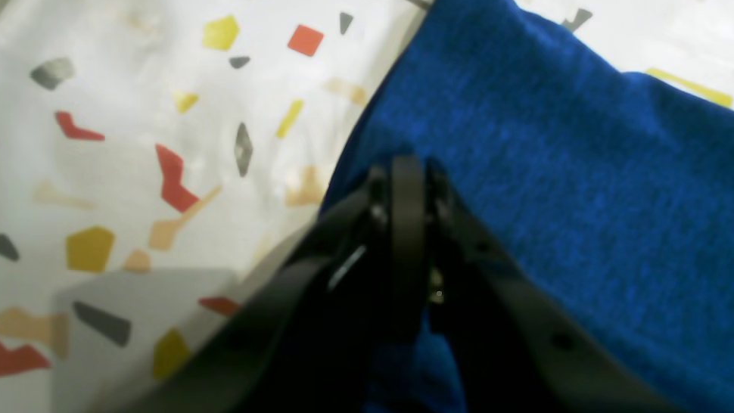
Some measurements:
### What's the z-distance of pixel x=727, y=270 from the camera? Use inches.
The camera is 4.3 inches from pixel x=727, y=270.

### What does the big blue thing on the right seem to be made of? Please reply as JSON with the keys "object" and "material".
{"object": "big blue thing on the right", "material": "fabric"}

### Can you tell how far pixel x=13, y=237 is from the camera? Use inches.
About 4.4 inches.

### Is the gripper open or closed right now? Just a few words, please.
Closed, or very nearly so

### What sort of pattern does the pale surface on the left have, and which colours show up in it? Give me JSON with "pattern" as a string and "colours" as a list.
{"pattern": "scattered irregular angular chips, like terrazzo", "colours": ["red", "yellow", "tan", "grey"]}

